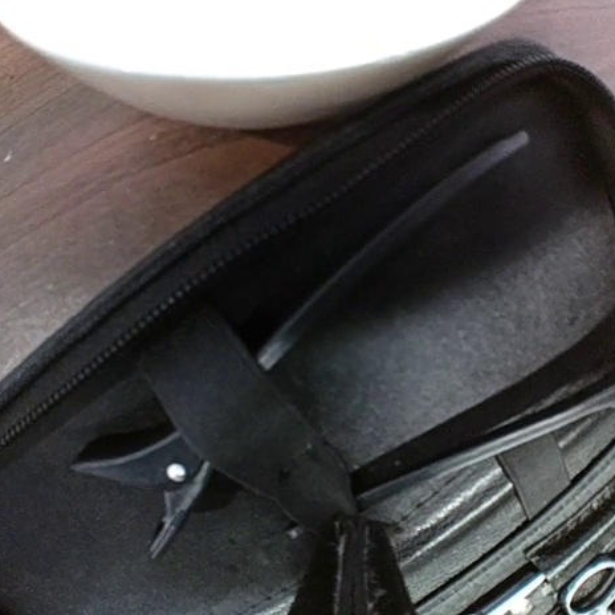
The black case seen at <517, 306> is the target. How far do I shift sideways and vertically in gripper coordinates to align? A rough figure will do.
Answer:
You'd move 4 centimetres right and 4 centimetres up.
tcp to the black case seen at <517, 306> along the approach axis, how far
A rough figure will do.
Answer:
Roughly 4 centimetres ahead of the tips.
